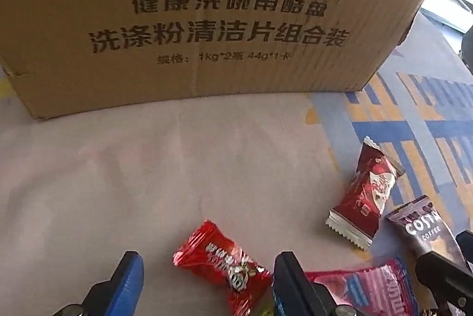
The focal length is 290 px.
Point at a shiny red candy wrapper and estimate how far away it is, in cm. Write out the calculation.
Pixel: (210, 255)
Edge pixels: (188, 238), (258, 300)
Apparent size = sqrt((258 - 188)**2 + (300 - 238)**2) = 94 px
Physical size ~ 4.2 cm
Distance = focal length * physical size / apparent size = 290 * 4.2 / 94 = 13.0 cm
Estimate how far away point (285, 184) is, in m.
0.151
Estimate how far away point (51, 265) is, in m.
0.123
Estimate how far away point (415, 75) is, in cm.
21.3
